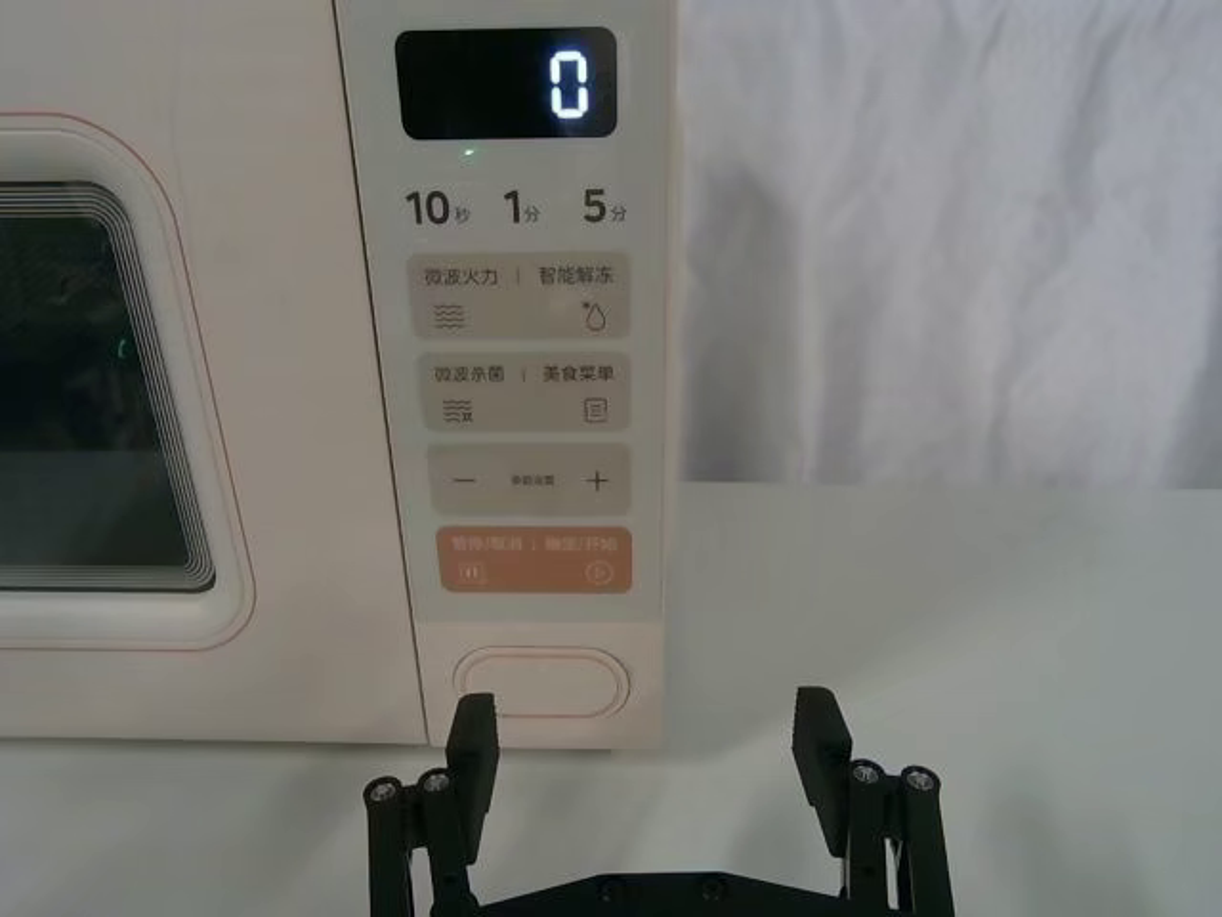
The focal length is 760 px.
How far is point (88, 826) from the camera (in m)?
0.242
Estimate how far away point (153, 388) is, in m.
0.217
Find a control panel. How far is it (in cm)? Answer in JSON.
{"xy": [510, 344], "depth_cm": 20.3}
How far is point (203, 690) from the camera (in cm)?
25.4
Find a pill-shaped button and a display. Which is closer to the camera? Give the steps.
Pill-shaped button: at (539, 679), depth ≈ 24.6 cm
Display: at (506, 81), depth ≈ 17.9 cm
Compare the depths: 17.9 < 24.6
Closer to the camera: display
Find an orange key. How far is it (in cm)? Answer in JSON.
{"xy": [535, 560], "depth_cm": 22.8}
